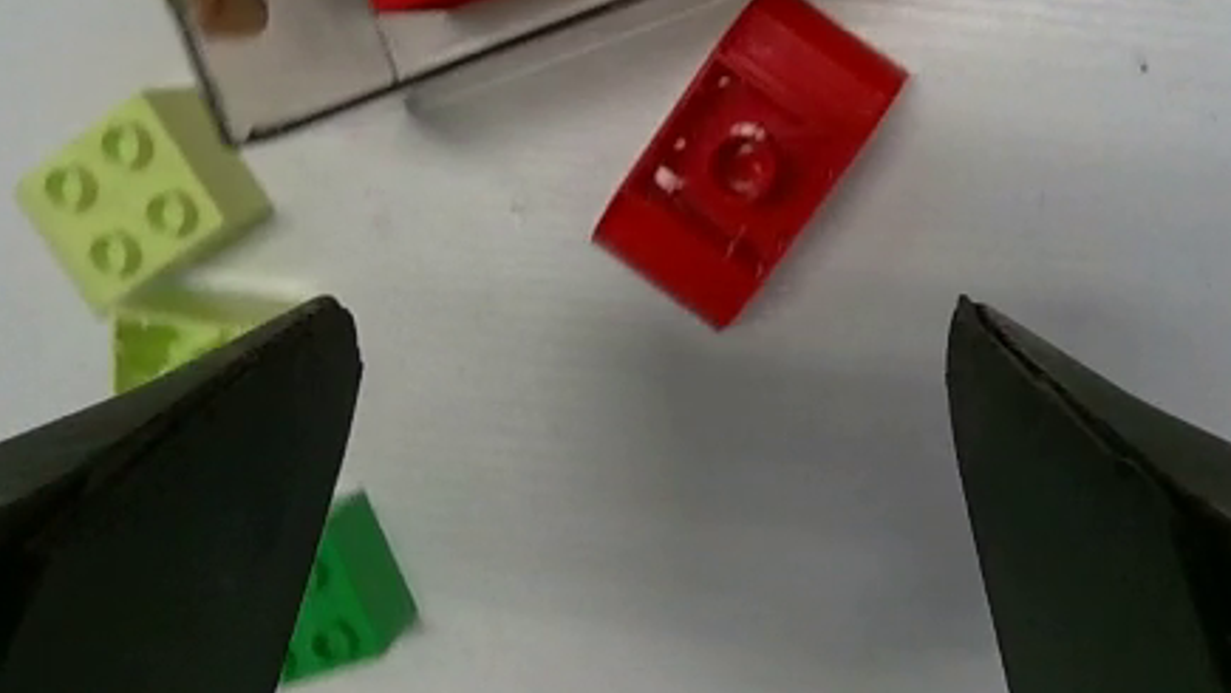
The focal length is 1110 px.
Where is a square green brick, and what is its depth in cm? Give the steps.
Position in the image: (145, 190)
Opposite edges: (95, 129), (186, 265)
Size in the image = sqrt((186 - 95)^2 + (265 - 129)^2) = 164 px
Physical size: about 3.2 cm
Distance = focal length * physical size / size in the image = 1110 * 3.2 / 164 = 21.7 cm
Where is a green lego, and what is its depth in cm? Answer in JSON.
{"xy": [360, 606], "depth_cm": 23.2}
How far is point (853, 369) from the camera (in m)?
0.226
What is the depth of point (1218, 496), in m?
0.084
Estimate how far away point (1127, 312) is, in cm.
21.6
